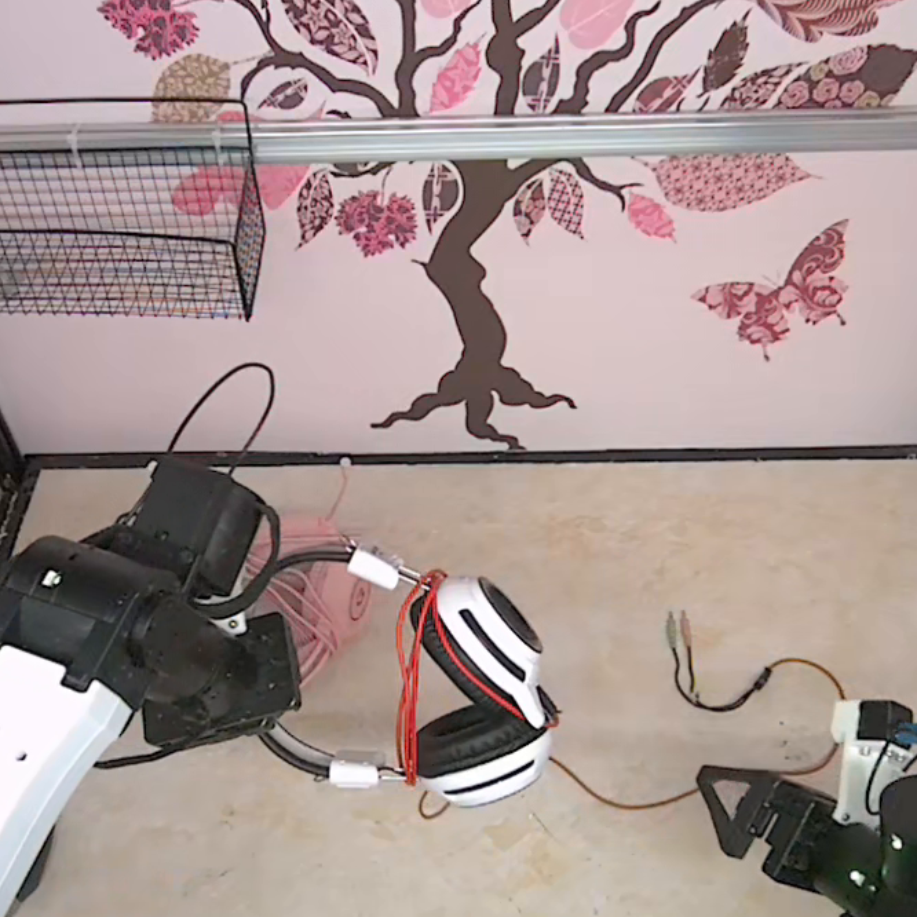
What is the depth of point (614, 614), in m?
1.08
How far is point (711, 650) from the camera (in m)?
1.05
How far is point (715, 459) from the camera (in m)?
1.26
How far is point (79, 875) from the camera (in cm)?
90.8
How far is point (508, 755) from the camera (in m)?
0.65
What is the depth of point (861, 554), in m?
1.14
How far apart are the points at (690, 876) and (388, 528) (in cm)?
50.2
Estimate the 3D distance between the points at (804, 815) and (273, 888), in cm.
47.5
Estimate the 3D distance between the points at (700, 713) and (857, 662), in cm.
18.5
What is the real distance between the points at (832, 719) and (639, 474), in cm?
53.2
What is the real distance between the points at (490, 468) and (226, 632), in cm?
65.3
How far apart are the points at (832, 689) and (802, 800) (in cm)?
37.1
